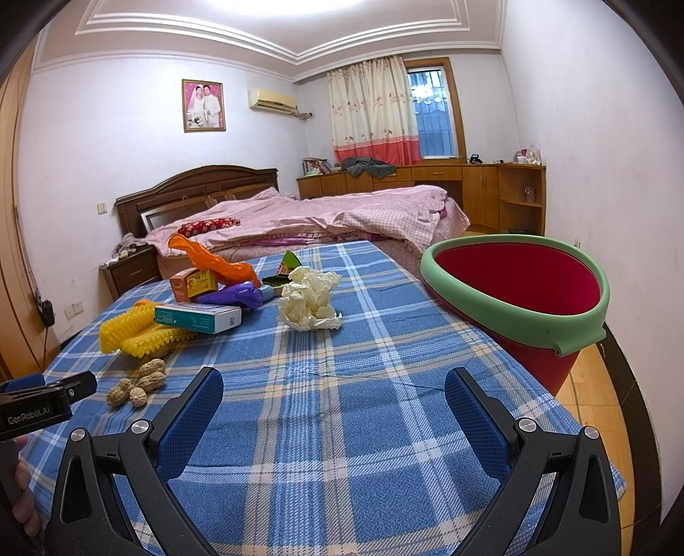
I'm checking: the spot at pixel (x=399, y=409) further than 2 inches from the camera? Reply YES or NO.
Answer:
YES
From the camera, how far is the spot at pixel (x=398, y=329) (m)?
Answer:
about 0.217 metres
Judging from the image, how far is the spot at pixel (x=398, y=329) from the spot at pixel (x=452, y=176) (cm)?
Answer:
about 304.8 centimetres
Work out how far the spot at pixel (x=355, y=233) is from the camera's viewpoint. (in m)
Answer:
about 0.925 metres
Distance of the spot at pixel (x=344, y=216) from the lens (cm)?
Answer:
about 93.2 centimetres
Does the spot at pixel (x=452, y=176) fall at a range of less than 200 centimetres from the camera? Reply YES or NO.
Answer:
NO
